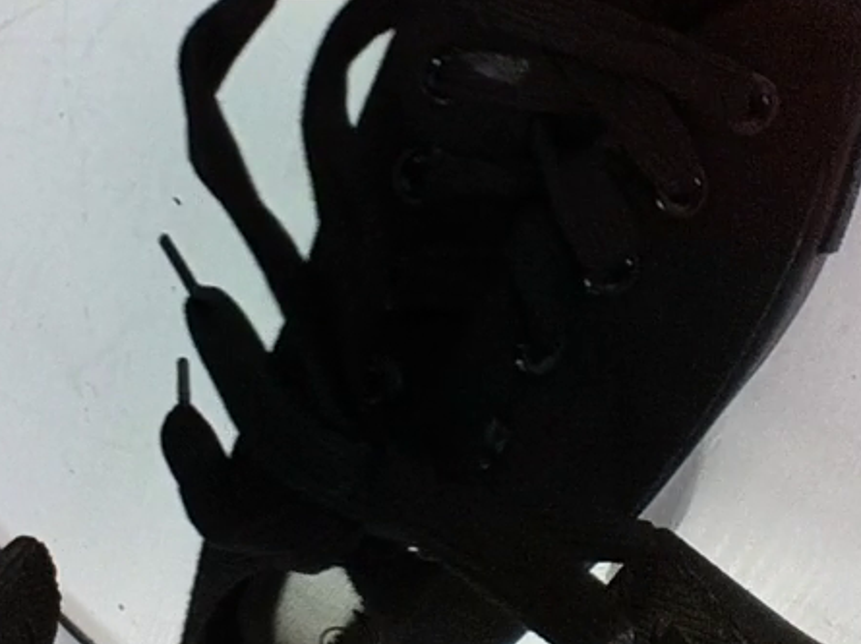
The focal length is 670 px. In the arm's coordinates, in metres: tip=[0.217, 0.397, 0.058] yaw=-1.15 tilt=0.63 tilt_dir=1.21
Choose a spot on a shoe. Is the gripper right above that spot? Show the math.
Shoe: pixel (587, 192)
Where the gripper would land: (475, 452)
Offset right in the picture ≈ 0.029 m
Offset up in the picture ≈ 0.058 m
Picture right, in the arm's axes = (cos(yaw), sin(yaw)) = (cos(-1.15), sin(-1.15)) = (0.408, -0.913)
Picture up, in the arm's axes = (-sin(yaw), cos(yaw)) = (0.913, 0.408)
Move = offset right × picture right + offset up × picture up = 0.029 × (0.408, -0.913) + 0.058 × (0.913, 0.408) = (0.065, -0.003) m
New position = tip + move = (0.217, 0.397) + (0.065, -0.003) = (0.282, 0.394) m
Distance to move = √(0.065² + (-0.003)²) = 0.065 m
Lined up (within 0.02 m)? 0.065 ≥ 0.02, so no
